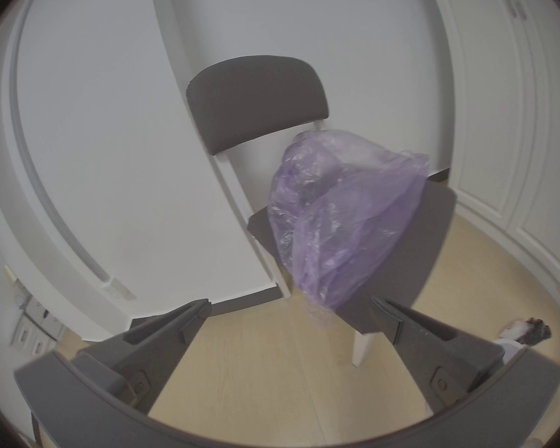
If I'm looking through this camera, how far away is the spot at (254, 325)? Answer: 63.5 centimetres.
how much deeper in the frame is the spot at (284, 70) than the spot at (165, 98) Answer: 6.7 centimetres.
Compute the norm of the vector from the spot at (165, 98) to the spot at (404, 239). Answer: 54.6 centimetres.
